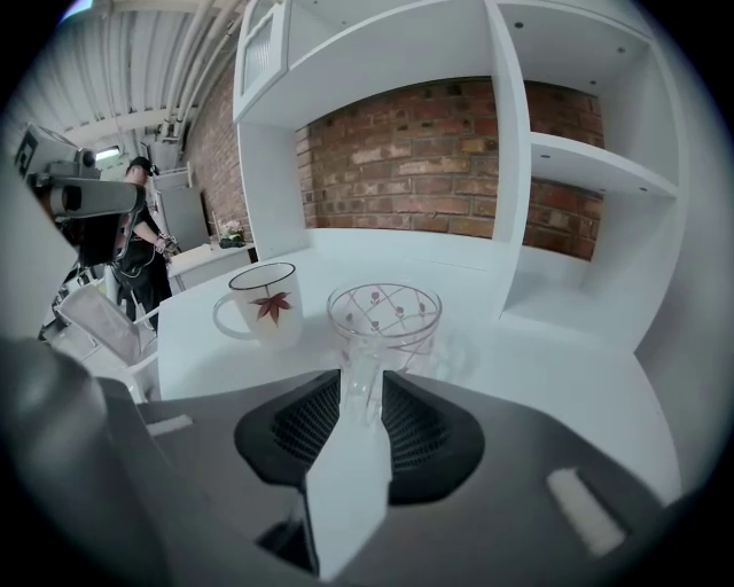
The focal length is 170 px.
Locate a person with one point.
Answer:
(142, 229)

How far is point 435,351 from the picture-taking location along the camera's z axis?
0.198m

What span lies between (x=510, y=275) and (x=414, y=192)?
416mm

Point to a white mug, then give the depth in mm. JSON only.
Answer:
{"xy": [267, 302], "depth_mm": 161}

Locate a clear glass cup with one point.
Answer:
[385,312]

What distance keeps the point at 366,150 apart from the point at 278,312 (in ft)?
2.029

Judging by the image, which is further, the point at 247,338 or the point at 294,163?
the point at 294,163

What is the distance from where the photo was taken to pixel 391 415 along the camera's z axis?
93mm

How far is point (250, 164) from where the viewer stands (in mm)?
463

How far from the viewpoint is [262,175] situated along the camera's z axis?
512mm

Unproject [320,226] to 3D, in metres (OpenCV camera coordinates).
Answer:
(-0.194, -0.281, 0.778)

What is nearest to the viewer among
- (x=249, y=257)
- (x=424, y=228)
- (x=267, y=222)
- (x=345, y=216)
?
(x=424, y=228)

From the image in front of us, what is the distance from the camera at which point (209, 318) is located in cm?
27.8

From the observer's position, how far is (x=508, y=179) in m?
0.213

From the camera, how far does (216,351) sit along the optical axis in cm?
20.2

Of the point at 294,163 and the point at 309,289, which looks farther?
the point at 294,163

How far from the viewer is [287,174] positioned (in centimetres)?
58.9

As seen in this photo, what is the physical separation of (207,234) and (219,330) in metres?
2.589

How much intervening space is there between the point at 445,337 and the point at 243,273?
275mm

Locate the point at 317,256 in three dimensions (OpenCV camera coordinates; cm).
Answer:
(-16.1, -10.9, 60.7)
